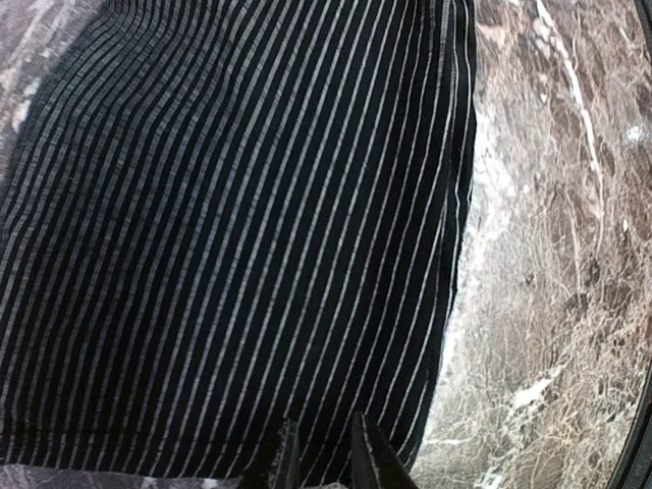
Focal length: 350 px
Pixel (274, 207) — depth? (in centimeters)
Around 10.8 cm.
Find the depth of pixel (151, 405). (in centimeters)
Around 10.1 cm.
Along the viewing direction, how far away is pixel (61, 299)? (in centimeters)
Around 10.0 cm.
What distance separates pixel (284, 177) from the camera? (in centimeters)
Around 10.9 cm.
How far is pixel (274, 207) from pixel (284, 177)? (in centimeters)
Around 1.0 cm.
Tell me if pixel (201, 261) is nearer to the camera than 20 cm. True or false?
True.
